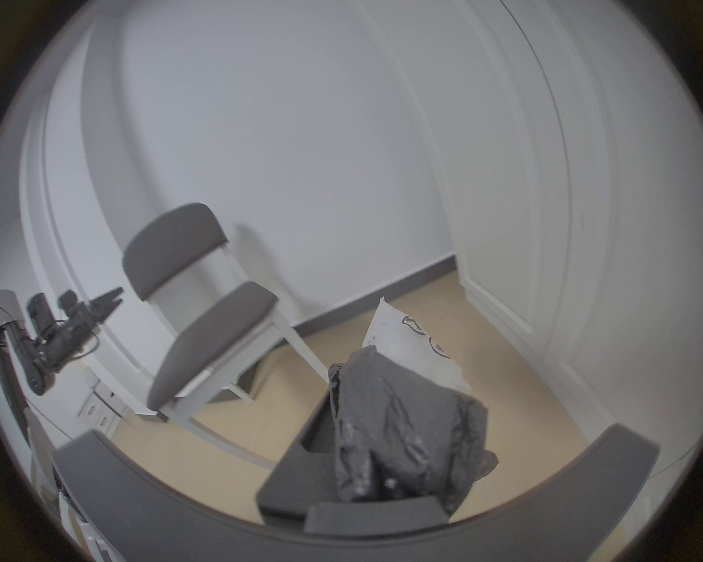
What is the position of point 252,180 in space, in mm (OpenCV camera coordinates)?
(-380, -391, 625)

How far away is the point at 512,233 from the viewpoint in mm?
307

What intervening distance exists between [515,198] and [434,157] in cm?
27.5

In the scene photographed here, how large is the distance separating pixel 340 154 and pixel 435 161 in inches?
13.76

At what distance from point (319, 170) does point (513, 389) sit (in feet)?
3.050

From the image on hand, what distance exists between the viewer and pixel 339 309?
0.904m

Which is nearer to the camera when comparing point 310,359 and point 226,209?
point 310,359

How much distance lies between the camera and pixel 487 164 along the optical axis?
0.281 m

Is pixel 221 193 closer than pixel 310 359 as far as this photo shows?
No

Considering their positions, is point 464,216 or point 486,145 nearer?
point 486,145

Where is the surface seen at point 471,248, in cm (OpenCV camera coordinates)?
(34.9, -10.0, 49.3)

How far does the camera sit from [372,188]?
68.3 cm

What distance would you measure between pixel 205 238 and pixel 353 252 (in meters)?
0.570

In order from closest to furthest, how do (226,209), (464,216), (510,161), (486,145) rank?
(510,161)
(486,145)
(464,216)
(226,209)

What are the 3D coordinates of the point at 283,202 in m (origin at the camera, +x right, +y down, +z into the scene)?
(-0.265, -0.308, 0.678)

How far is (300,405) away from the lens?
62.0cm

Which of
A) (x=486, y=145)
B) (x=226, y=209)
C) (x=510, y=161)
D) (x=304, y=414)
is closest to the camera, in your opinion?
(x=510, y=161)

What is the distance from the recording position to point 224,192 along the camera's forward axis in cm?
62.9

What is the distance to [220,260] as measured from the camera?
0.745 metres

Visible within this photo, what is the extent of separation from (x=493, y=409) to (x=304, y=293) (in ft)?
2.658

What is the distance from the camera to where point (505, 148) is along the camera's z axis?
0.710 ft

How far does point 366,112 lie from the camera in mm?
551

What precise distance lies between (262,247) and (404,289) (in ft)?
2.201
